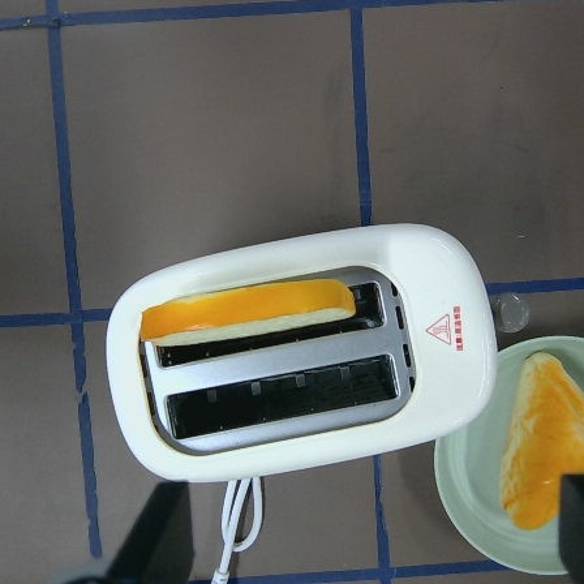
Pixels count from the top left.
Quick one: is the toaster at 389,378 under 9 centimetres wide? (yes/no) No.
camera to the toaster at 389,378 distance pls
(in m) Roughly 0.350 metres.
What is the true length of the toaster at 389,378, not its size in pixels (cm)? Roughly 21.7 centimetres.
